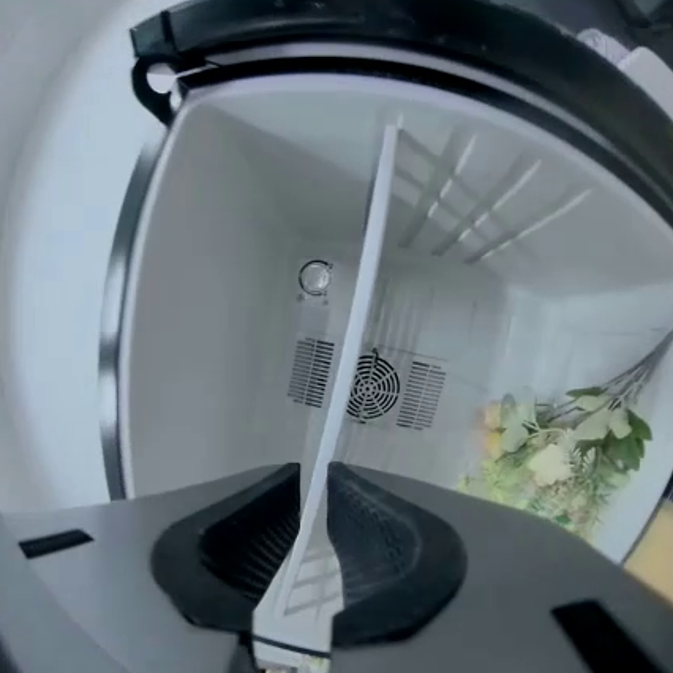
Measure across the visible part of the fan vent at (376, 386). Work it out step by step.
Real size ~ 7.8 cm
Opposite edges: (369, 418), (383, 360)
Size in the image = sqrt((383 - 369)**2 + (418 - 360)**2) = 60 px
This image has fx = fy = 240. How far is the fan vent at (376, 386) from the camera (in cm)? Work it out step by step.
Depth = focal length * real size / size in the image = 240 * 7.8 / 60 = 31.2 cm
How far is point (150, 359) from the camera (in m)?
0.120
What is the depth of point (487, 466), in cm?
19.4
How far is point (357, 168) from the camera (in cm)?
13.7
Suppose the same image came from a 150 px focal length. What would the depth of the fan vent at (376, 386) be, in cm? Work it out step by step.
Depth = focal length * real size / size in the image = 150 * 7.8 / 60 = 19.5 cm
